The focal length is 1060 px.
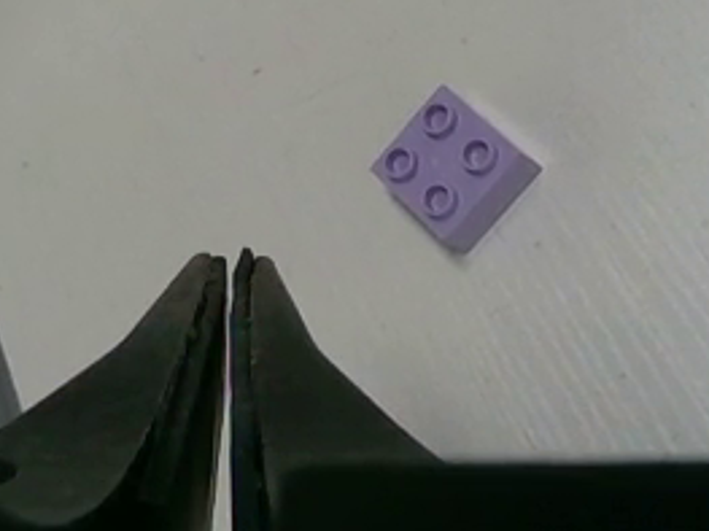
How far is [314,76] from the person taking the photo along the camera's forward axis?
1.085 feet

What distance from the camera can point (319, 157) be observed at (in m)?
0.326

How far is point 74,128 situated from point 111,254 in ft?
0.171

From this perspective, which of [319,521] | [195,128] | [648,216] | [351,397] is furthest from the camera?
[195,128]

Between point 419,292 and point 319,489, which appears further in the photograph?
point 419,292

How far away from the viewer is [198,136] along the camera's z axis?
348 millimetres

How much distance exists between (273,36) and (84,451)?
27.5 centimetres

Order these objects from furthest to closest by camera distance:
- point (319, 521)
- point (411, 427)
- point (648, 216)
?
point (411, 427) → point (648, 216) → point (319, 521)

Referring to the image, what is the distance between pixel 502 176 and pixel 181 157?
0.120 meters

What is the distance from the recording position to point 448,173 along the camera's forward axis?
0.286m

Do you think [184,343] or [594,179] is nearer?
[184,343]

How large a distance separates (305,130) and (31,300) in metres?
0.121

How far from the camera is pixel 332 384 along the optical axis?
3.87 inches

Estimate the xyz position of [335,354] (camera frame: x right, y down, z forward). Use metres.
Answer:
(-0.006, 0.026, 0.314)

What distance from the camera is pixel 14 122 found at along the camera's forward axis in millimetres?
388

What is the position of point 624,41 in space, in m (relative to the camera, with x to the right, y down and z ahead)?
(0.073, -0.061, 0.288)

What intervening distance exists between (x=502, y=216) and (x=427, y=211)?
0.025 meters

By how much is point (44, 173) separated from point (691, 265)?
0.740 ft

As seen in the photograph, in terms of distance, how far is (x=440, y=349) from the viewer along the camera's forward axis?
0.300 meters

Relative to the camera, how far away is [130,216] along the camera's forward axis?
35.6 cm

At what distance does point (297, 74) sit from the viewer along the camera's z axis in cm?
33.4

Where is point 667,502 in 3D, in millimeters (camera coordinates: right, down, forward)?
(9, 7, 34)

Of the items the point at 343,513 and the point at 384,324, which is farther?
the point at 384,324
